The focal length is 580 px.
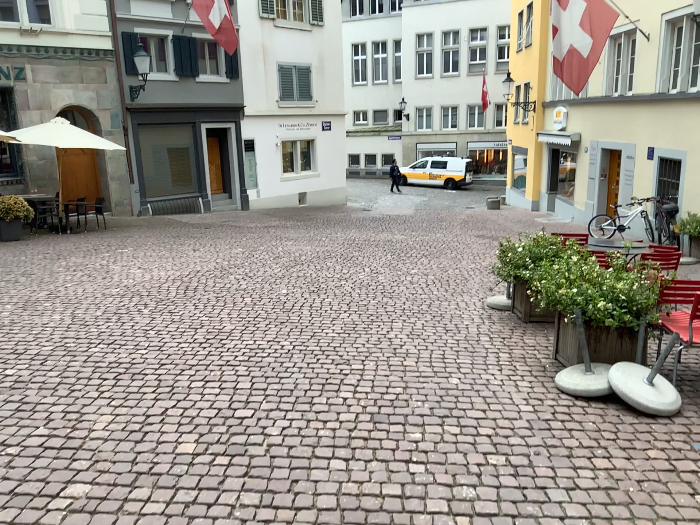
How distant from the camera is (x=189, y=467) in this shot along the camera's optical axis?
2.95 meters

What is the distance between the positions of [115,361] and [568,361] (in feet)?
11.5

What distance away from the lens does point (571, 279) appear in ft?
14.6

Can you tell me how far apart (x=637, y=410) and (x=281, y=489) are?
242cm

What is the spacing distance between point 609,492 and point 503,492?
52 centimetres

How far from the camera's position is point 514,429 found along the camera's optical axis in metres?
3.49

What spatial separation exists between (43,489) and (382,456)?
1661 mm

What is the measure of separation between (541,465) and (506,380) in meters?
1.30

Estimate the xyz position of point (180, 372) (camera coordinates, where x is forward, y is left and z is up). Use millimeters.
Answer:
(4398, 1238, -825)

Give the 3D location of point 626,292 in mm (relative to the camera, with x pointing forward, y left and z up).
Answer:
(4172, -2024, -214)

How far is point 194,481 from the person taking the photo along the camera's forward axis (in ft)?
9.25

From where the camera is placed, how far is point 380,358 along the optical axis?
15.8 feet

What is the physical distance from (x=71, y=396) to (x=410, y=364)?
2.50 m

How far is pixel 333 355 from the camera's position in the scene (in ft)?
15.9

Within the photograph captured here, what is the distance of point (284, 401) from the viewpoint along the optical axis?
3.87 m

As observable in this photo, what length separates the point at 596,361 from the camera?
4.29 meters

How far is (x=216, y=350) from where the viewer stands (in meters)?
4.94

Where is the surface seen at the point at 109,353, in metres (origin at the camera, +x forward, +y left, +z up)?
(4.87, 1.97, -0.75)
